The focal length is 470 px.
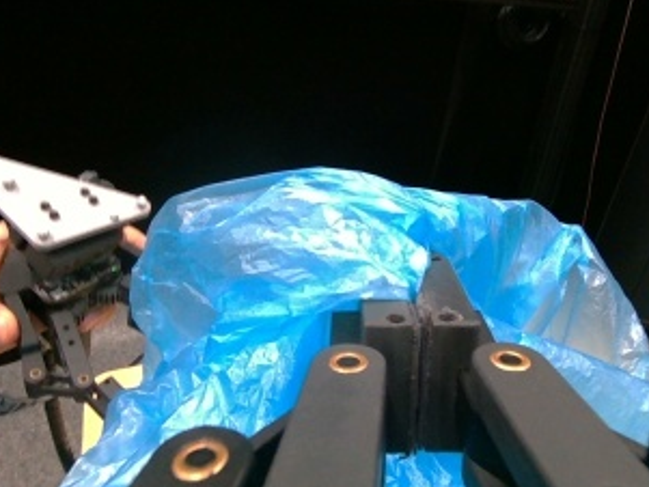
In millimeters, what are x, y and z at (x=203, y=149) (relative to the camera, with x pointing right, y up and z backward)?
(-310, 243, -1239)

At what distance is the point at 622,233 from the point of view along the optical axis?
1.472 metres

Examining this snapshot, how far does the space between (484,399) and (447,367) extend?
15 millimetres

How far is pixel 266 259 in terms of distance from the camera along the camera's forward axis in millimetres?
127

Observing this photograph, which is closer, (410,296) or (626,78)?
(410,296)

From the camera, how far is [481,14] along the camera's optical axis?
1.291 meters

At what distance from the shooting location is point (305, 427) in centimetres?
5.8

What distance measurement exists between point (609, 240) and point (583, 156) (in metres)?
0.302

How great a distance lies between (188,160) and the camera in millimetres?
1241

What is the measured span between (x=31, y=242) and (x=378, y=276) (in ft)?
0.666

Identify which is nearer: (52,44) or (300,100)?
(52,44)

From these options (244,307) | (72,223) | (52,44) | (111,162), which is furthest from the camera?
(111,162)

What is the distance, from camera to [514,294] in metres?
0.161

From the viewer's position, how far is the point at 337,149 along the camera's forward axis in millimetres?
1361

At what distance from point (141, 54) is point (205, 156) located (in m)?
0.277

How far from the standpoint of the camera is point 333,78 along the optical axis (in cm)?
125.2

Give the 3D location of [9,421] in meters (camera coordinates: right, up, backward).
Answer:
(-0.788, -0.448, -1.224)

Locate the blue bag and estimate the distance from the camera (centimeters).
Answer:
(311,270), 11.9 centimeters
